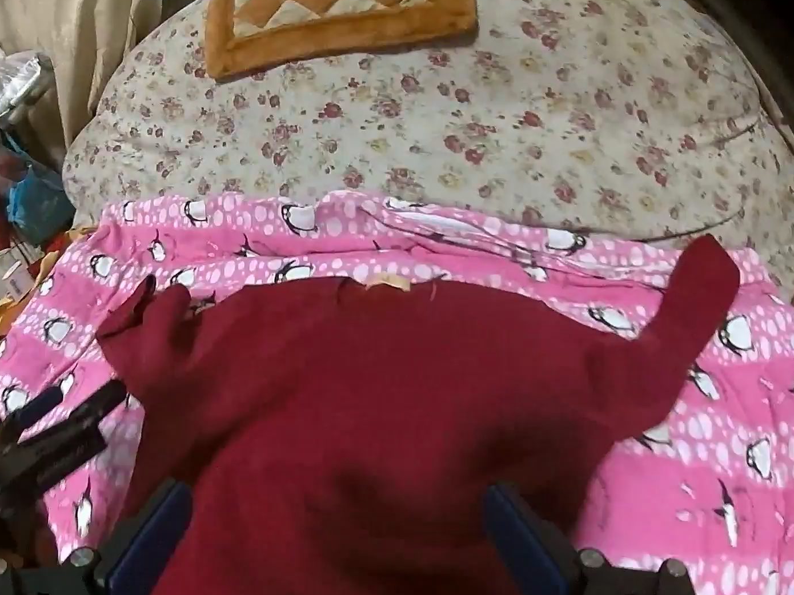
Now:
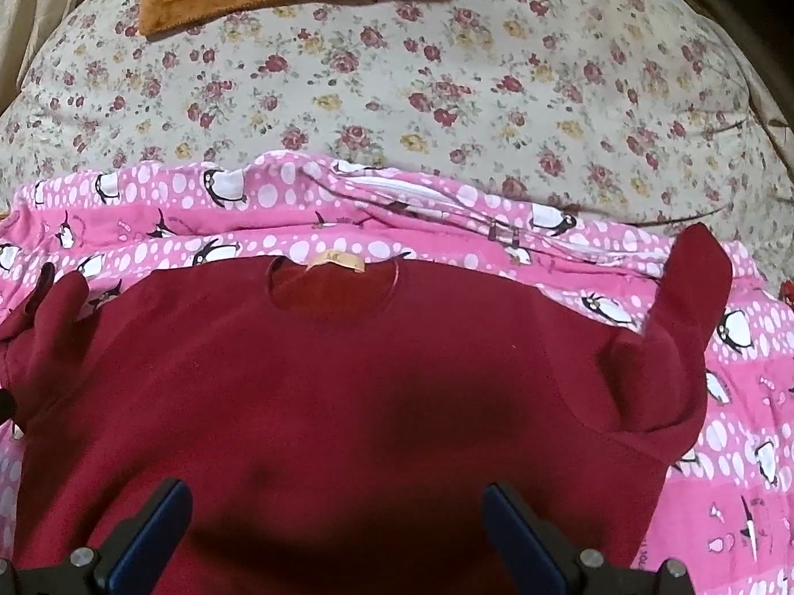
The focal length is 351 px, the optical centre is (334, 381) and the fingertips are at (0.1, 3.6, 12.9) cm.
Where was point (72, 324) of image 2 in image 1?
[178, 325]
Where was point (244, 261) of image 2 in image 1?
[318, 281]
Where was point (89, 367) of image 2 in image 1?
[194, 360]
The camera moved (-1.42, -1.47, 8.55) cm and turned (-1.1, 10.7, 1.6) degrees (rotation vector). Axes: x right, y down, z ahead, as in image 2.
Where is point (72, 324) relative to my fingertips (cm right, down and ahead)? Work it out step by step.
Same point in image 1: (178, 325)
Lens distortion: too large to triangulate
Depth ≈ 23.0 cm
Right of the camera ≈ -21.8 cm
Down from the camera ≈ -4.8 cm
Offset = (right, down, depth) − fingertips = (-21.8, -4.8, 23.0) − (0.1, 3.6, 12.9) = (-21.9, -8.4, 10.1) cm
Would closing now pinch that exact spot? no
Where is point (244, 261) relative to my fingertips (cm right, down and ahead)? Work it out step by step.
Same point in image 1: (318, 281)
Lens distortion: too large to triangulate
Depth ≈ 28.7 cm
Right of the camera ≈ -7.8 cm
Down from the camera ≈ -10.5 cm
Offset = (right, down, depth) − fingertips = (-7.8, -10.5, 28.7) − (0.1, 3.6, 12.9) = (-7.9, -14.1, 15.8) cm
Would closing now pinch that exact spot? no
